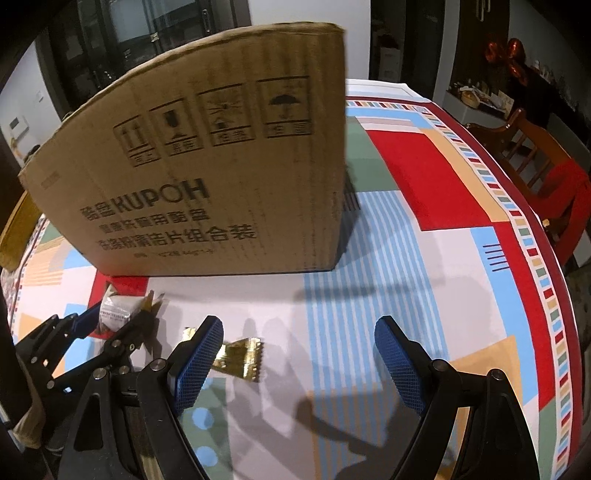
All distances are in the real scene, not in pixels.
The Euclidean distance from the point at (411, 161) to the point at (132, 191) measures 0.280 m.
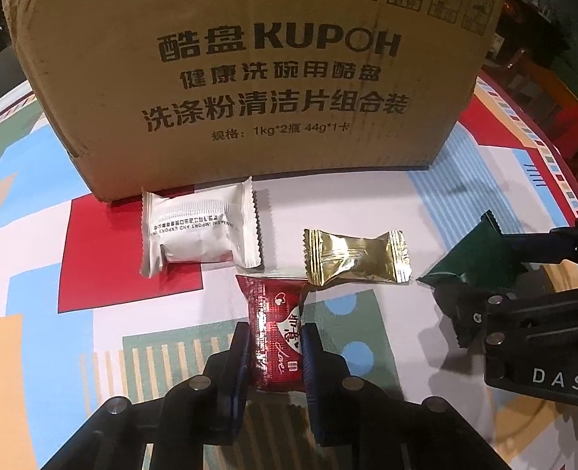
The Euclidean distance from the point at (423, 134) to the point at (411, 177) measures 0.038 m.
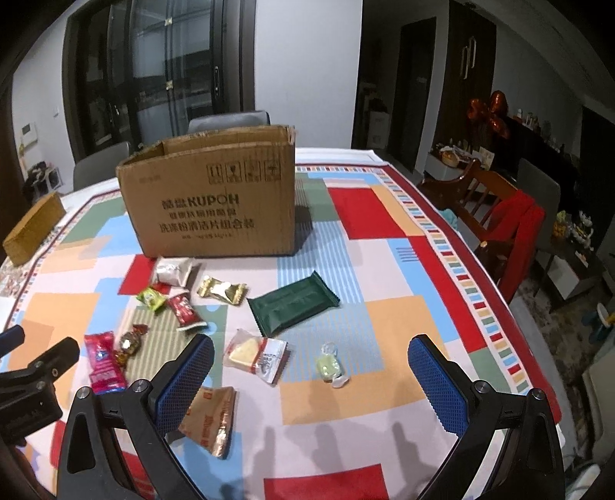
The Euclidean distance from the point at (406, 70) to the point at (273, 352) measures 3.600 m.
